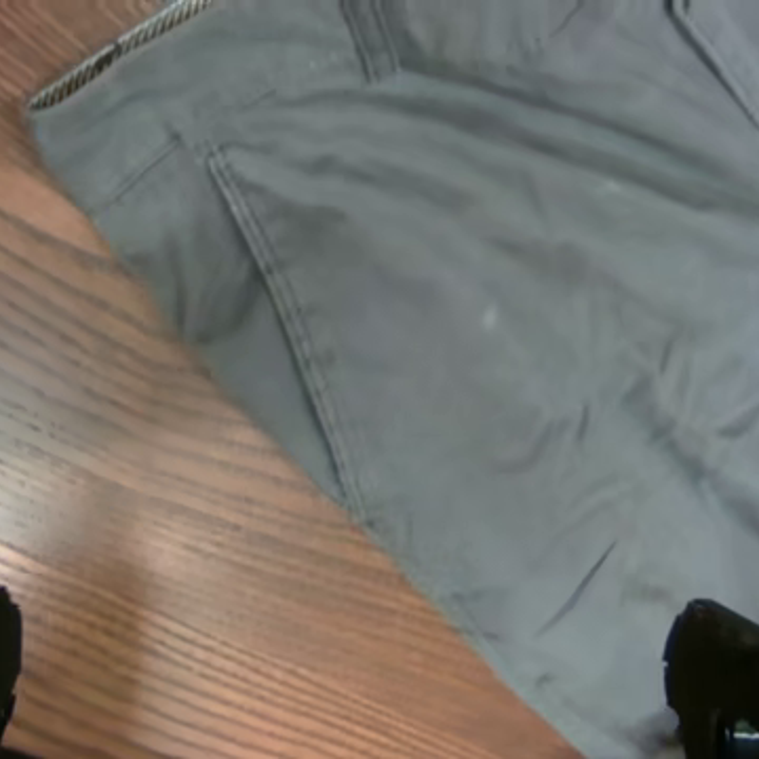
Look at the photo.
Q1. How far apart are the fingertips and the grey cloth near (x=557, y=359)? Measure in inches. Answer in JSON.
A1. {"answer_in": 8.6}

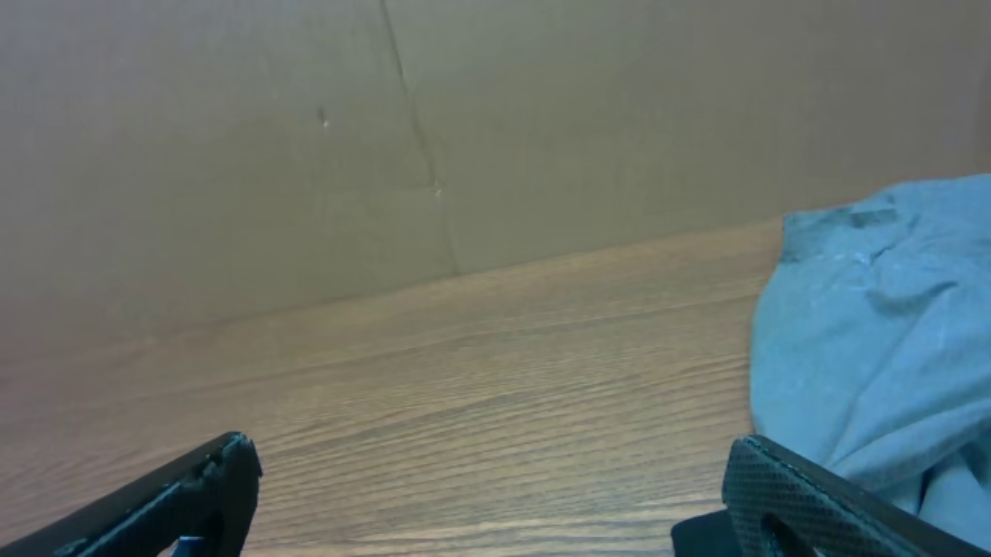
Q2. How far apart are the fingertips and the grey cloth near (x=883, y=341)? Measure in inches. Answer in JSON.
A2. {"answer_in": 12.8}

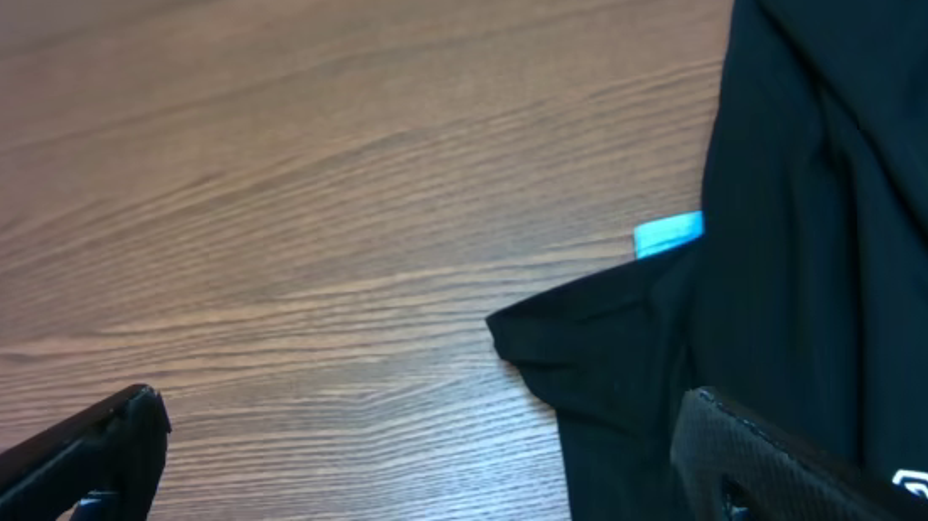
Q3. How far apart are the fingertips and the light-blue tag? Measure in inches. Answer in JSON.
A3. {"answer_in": 10.6}

